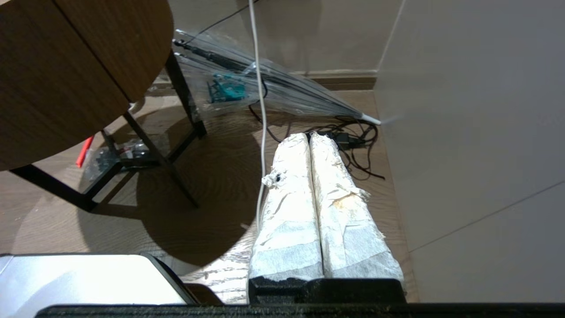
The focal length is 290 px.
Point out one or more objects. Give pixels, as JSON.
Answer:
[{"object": "clear umbrella", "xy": [265, 83]}]

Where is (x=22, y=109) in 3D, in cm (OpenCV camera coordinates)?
(-26.0, -5.0, 27.9)

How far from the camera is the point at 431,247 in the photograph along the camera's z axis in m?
0.596

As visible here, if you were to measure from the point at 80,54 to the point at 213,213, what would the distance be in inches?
20.81

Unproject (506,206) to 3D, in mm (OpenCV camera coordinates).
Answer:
(301, 63, 379)

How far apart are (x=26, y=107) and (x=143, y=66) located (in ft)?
0.419

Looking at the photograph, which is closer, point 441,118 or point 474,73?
point 474,73

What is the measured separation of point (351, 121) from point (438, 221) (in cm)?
44.5

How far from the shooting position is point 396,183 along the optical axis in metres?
0.778

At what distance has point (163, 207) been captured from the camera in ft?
2.451

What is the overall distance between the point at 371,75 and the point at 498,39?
0.535 meters

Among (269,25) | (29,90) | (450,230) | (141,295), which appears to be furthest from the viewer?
(269,25)

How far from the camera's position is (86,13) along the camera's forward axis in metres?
0.260

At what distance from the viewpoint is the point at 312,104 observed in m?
0.878

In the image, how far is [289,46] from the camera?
0.791m

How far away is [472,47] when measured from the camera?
1.401ft

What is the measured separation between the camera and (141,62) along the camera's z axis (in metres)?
0.350

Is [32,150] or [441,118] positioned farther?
[441,118]
